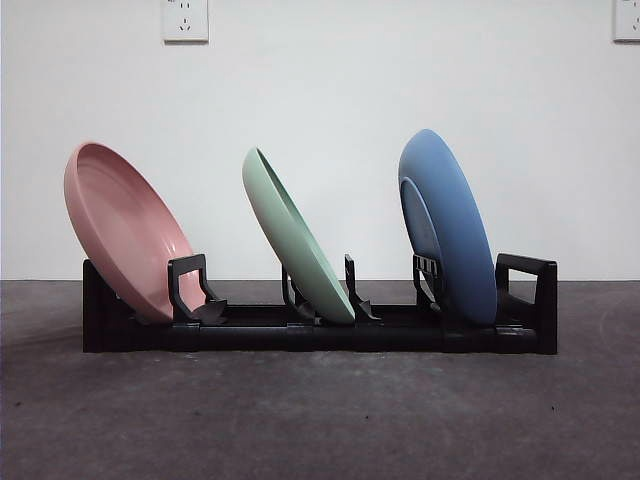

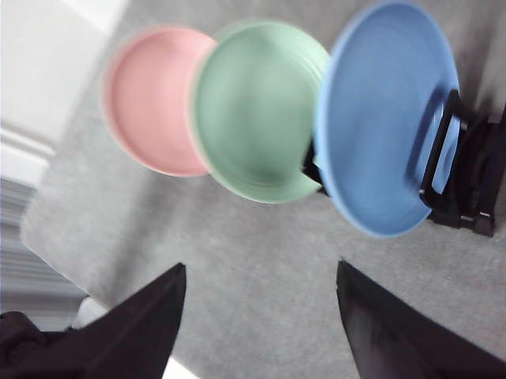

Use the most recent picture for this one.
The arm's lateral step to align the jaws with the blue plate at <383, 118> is 4.5 in right.
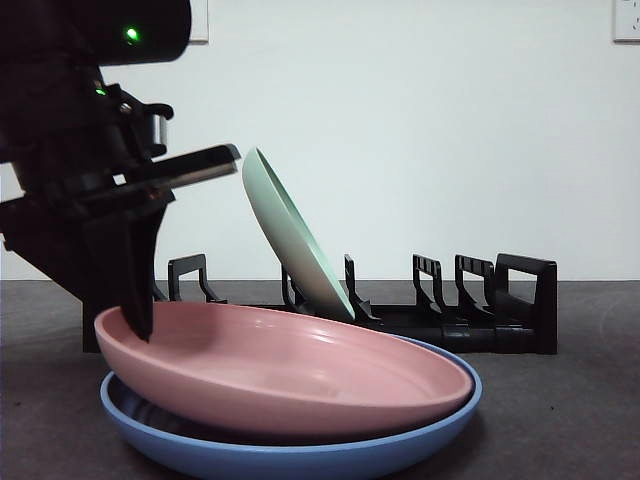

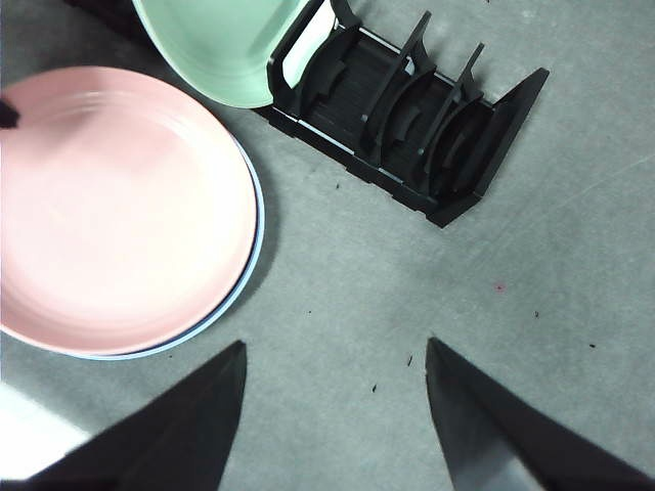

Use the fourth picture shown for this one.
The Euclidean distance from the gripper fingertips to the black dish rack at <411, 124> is 12.0 in.
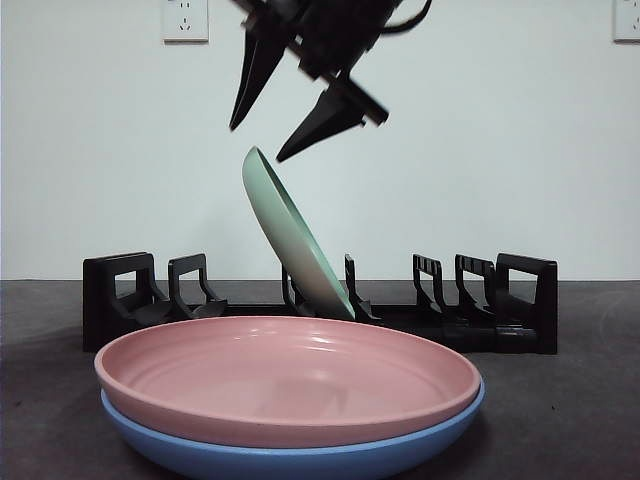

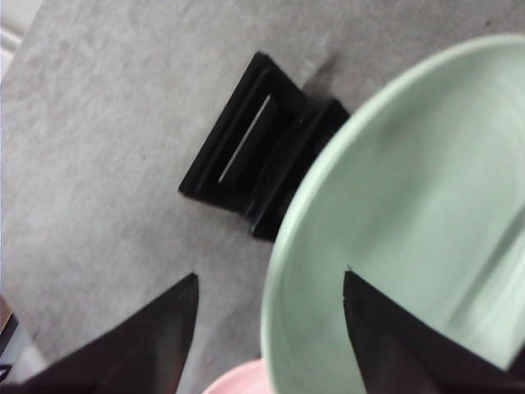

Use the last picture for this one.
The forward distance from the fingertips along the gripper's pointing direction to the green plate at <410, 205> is 2.4 in.
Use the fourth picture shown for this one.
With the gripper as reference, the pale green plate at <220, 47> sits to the left.
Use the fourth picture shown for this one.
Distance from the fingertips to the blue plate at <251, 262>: 8.8 in.
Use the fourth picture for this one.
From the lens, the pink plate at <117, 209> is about 13.8 in away.
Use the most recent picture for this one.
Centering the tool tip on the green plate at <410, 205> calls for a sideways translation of 2.7 in right.
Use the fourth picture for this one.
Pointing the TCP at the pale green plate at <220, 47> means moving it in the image up.
